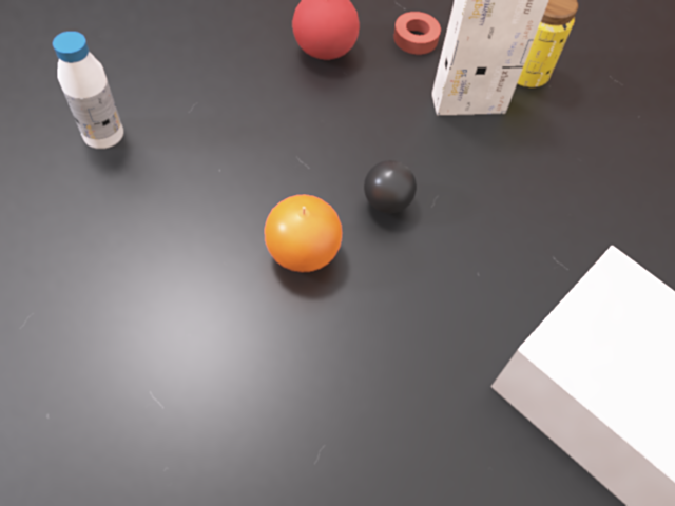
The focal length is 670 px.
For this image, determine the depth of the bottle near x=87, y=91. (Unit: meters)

approx. 0.685 m

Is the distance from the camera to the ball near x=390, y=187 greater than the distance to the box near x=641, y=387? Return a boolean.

true

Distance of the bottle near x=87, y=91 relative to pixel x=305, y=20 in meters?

approx. 0.267 m

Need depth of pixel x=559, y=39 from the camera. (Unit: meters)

approx. 0.776 m

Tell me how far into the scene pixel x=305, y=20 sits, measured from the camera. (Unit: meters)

approx. 0.796 m

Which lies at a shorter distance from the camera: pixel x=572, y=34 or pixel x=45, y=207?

pixel x=45, y=207

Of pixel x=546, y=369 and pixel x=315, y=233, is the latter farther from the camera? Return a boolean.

true

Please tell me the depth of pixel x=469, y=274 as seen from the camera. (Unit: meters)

approx. 0.698 m

